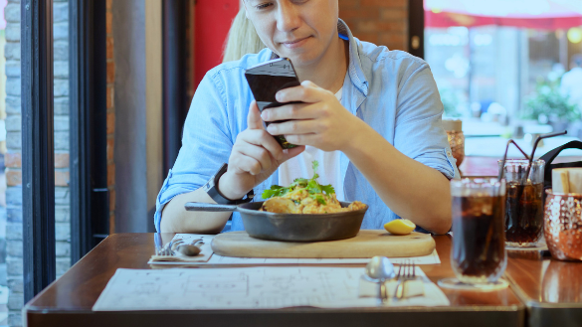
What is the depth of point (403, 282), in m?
0.946
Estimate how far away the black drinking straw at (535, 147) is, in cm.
116.9
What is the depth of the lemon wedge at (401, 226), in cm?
115.7
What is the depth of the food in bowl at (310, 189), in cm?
112.4
